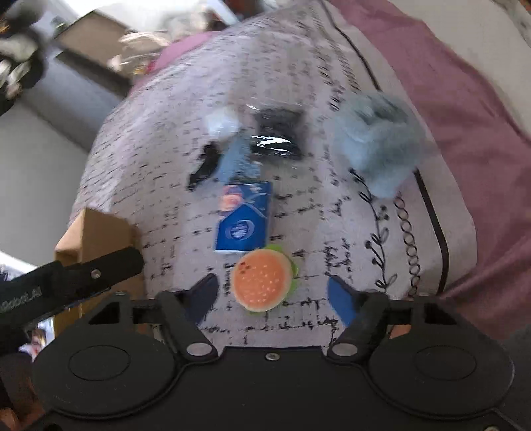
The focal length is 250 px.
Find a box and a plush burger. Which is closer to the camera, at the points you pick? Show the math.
Box: pixel (99, 232), depth ≈ 25.9 cm
Plush burger: pixel (262, 283), depth ≈ 19.3 cm
Comparison: 19.3 < 25.9
Closer: plush burger
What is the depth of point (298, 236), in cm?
23.0
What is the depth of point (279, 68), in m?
0.339
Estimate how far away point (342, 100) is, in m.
0.270
